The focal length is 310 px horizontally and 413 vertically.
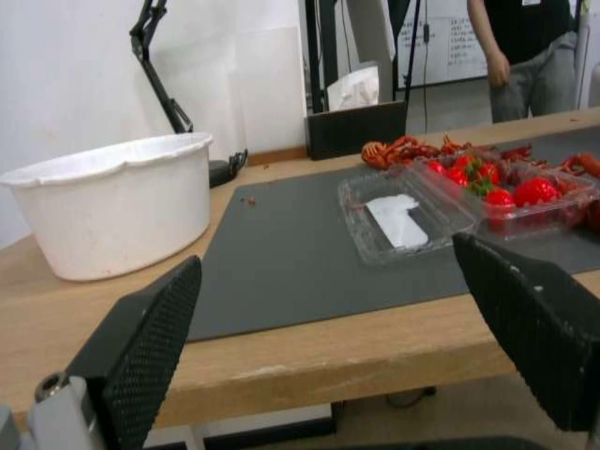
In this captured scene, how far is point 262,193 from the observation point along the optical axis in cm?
53.4

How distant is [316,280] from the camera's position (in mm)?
268

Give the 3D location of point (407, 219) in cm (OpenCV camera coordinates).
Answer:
(11.9, -0.7, 33.5)

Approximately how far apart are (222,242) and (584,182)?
14.40 inches

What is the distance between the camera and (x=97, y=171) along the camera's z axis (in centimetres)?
28.5

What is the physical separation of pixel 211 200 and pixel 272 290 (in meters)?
0.325

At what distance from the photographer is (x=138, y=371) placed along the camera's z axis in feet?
0.264

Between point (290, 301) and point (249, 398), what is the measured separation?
7.1 cm

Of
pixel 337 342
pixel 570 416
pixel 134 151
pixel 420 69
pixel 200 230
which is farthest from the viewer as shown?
pixel 420 69

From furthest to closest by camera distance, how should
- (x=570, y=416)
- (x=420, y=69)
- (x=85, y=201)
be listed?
(x=420, y=69) > (x=85, y=201) > (x=570, y=416)

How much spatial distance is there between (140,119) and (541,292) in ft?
2.870

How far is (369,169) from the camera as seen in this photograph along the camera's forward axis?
56.8cm

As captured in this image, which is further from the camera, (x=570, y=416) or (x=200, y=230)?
(x=200, y=230)

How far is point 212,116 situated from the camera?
788 mm

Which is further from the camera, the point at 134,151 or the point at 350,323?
the point at 134,151

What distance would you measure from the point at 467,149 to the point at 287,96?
17.05 inches

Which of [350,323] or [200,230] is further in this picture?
[200,230]

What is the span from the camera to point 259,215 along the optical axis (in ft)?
1.426

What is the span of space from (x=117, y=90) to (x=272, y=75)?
15.48 inches

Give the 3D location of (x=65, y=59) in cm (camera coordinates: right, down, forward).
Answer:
(-57.0, -31.2, 74.3)

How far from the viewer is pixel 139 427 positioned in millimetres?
80

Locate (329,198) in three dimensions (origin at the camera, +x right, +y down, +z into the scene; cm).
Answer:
(4.5, -3.3, 45.1)

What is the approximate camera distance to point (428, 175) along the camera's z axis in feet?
1.220
